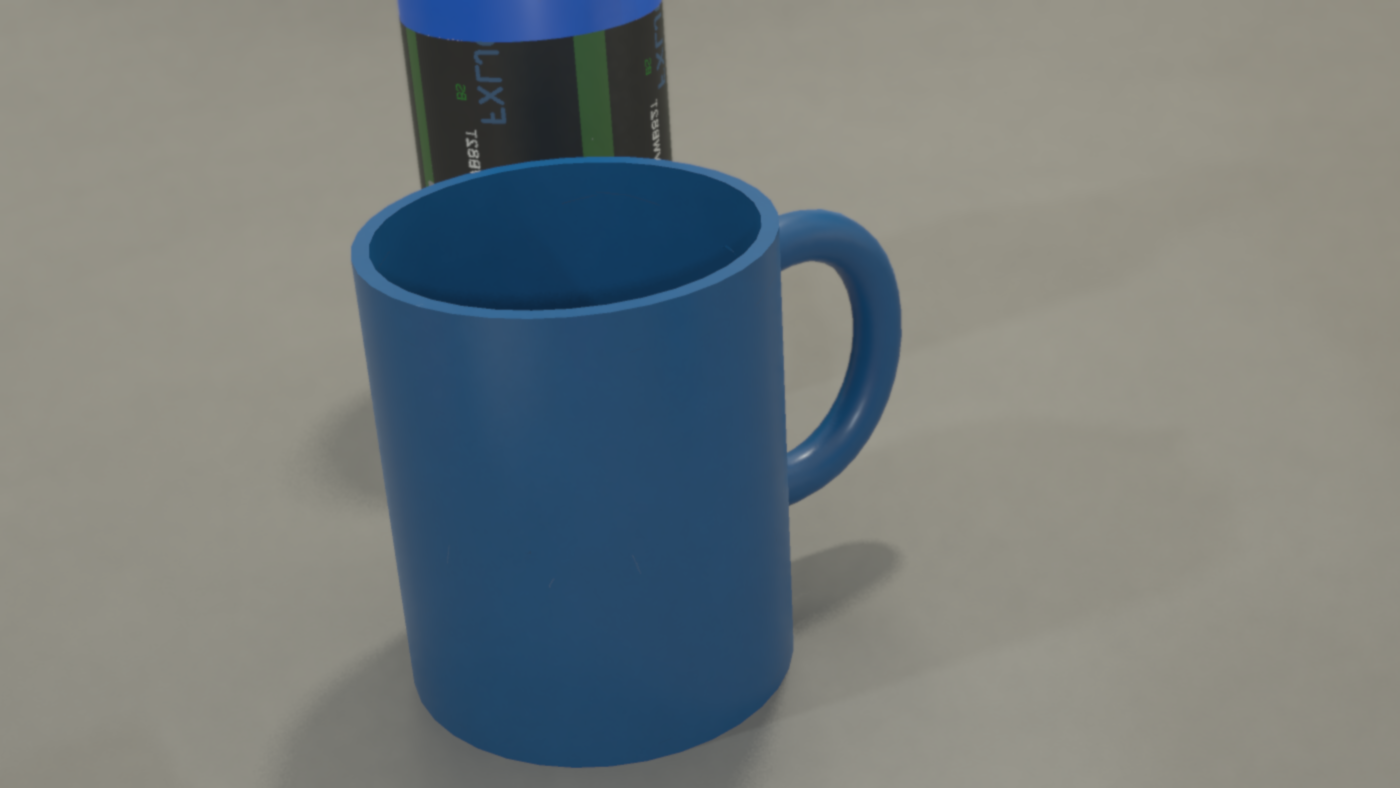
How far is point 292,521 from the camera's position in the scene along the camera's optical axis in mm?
397

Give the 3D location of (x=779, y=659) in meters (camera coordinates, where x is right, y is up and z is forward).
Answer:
(0.014, -0.048, 0.332)

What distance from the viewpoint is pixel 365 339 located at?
0.30 m

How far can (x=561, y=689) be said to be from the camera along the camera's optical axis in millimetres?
309

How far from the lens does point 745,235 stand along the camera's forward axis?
1.065 ft

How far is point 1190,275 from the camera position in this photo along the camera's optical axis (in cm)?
49.0

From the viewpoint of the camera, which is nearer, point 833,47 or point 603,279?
point 603,279

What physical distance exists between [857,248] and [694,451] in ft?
0.22

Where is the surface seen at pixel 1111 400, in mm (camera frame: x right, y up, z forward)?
(97, -2, 428)

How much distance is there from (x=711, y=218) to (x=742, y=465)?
2.07 inches

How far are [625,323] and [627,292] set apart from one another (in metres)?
0.07

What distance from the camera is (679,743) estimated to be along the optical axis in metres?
0.32

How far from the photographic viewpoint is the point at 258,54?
0.73 m

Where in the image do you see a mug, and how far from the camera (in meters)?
(602, 444), 0.288 meters

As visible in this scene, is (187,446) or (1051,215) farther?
(1051,215)

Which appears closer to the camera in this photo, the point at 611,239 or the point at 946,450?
the point at 611,239

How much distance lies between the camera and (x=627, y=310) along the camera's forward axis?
0.916ft
